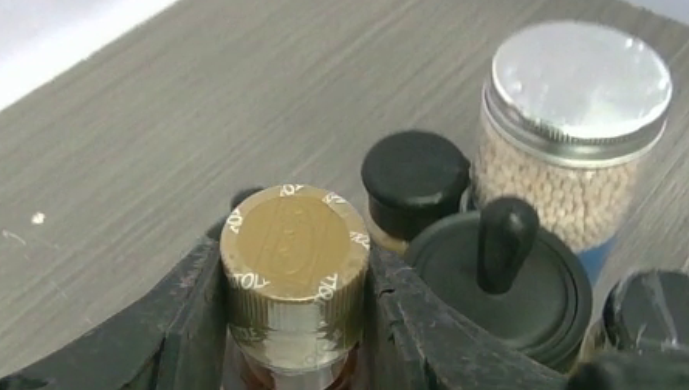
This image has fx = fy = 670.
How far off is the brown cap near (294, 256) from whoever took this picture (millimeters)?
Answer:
121mm
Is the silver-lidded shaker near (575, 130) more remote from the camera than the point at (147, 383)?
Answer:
yep
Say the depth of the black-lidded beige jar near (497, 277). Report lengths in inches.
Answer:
8.1in
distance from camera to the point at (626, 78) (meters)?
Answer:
0.220m
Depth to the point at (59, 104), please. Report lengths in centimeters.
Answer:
44.9cm
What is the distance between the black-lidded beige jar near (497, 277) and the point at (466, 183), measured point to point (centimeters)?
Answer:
5.8cm
